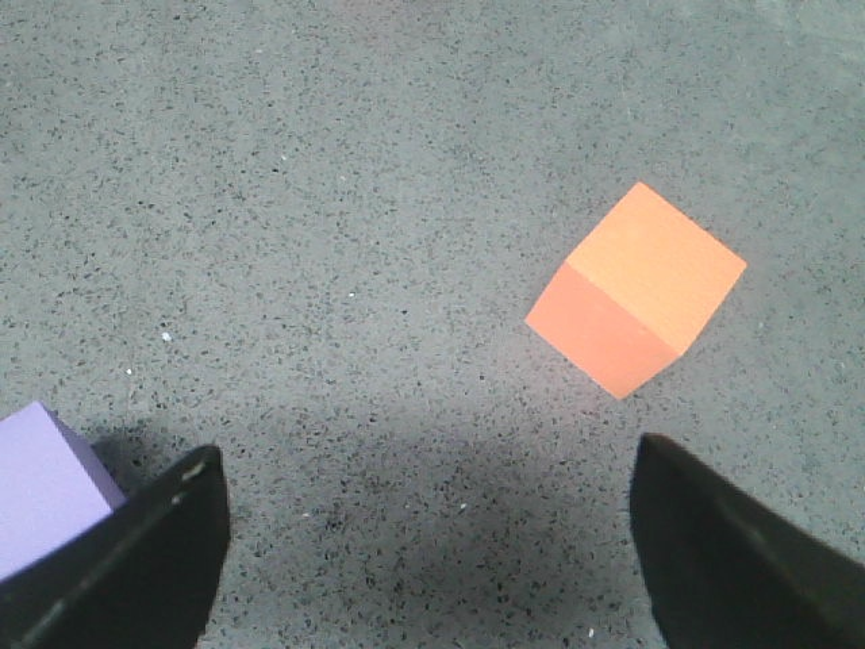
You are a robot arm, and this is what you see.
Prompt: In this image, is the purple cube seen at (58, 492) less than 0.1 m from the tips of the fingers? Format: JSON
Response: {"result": false}

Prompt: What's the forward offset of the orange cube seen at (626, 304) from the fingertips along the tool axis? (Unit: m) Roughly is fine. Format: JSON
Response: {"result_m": 0.16}

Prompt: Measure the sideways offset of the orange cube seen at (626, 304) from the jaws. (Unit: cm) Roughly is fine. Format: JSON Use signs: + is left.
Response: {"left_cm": -8}

